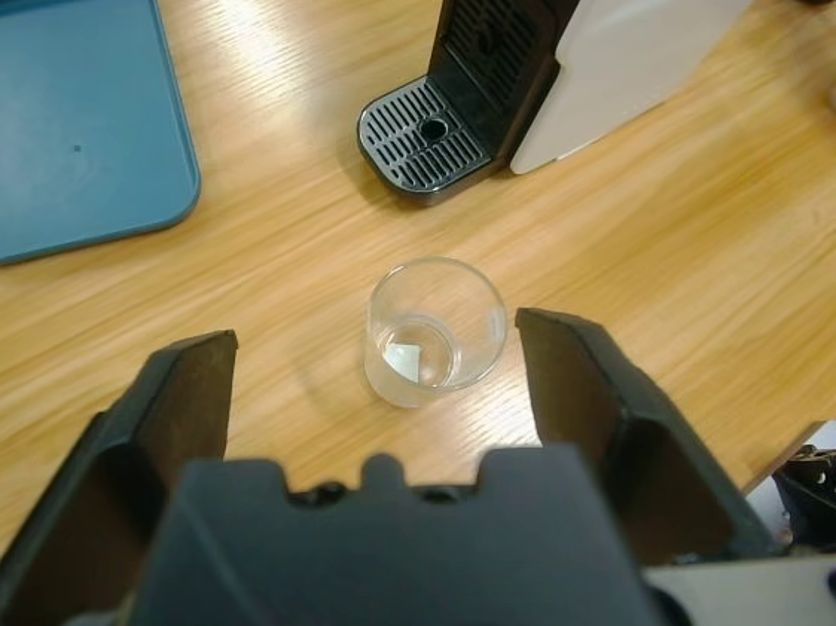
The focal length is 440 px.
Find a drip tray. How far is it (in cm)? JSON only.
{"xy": [417, 143], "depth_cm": 31.3}
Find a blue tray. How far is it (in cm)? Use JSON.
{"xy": [64, 140], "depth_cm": 31.4}
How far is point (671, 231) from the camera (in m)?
0.337
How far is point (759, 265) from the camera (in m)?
0.336
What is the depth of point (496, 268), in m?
0.319
